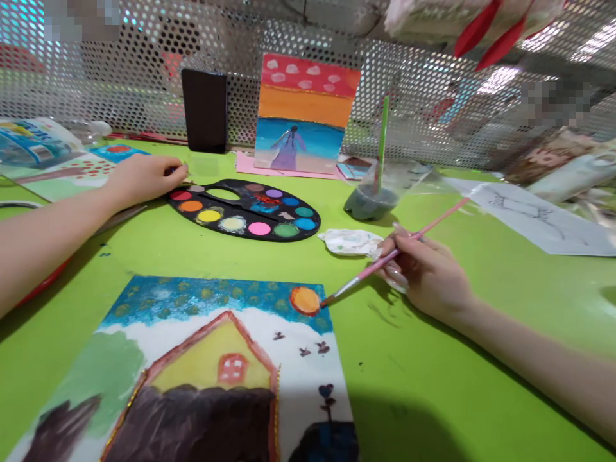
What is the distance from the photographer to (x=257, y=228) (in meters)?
0.247

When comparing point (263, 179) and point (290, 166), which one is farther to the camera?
point (290, 166)

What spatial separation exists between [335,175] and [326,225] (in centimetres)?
19.9

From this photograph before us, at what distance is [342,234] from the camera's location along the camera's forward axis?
26.7 cm

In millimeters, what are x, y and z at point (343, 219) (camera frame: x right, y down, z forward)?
(51, -24, 322)

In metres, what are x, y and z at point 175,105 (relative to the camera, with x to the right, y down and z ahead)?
(-0.261, -0.333, 0.359)

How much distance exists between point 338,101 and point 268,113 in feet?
0.431

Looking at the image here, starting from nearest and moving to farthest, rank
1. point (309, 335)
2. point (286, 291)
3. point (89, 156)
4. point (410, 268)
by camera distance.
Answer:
1. point (309, 335)
2. point (286, 291)
3. point (410, 268)
4. point (89, 156)

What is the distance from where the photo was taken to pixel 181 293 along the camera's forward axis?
0.527 ft

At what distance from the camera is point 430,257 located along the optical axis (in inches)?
7.39

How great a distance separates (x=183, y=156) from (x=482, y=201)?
636 millimetres

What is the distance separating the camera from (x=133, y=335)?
128mm

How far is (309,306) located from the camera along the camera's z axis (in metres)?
0.188

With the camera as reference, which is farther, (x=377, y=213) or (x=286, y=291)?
(x=377, y=213)

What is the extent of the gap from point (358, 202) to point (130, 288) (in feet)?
0.997

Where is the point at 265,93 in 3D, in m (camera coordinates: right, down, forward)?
(-0.073, -0.309, 0.330)

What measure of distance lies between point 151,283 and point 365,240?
234mm

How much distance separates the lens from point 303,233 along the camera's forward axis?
263 millimetres

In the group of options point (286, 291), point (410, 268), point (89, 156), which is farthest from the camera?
point (89, 156)

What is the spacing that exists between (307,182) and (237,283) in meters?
0.278

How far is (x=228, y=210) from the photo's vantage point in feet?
0.848

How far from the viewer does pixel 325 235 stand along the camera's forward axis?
26.6cm

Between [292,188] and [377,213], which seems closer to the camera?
[377,213]
